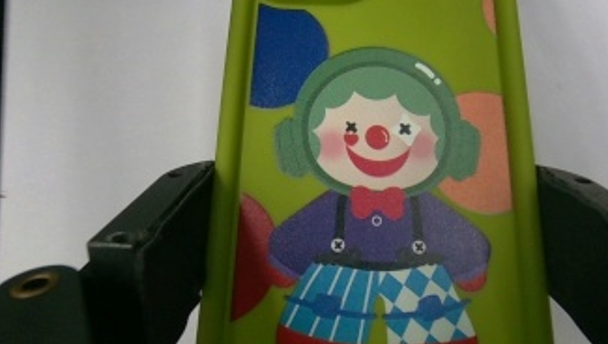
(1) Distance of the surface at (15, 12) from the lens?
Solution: 21.7 cm.
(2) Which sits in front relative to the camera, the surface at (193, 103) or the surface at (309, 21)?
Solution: Going with the surface at (309, 21).
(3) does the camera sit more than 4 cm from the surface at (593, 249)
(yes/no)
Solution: yes
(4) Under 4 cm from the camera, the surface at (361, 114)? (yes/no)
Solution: no
